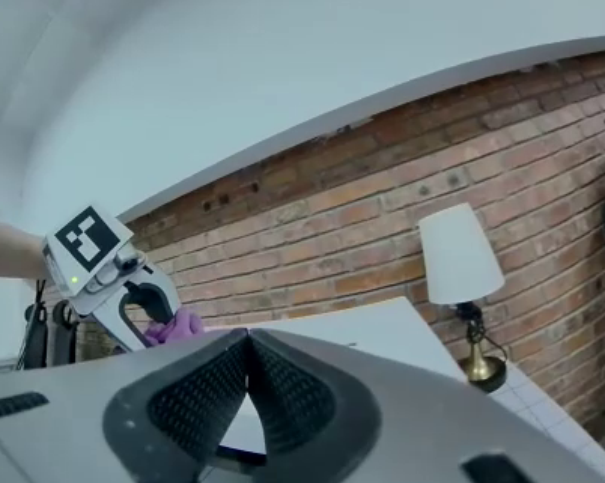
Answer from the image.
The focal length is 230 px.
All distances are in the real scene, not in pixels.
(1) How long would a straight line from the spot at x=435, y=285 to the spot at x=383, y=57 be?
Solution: 532 millimeters
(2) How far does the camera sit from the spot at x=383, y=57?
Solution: 466 millimeters
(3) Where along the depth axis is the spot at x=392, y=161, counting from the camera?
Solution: 596 millimeters
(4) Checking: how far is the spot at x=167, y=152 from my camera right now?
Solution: 626 millimeters
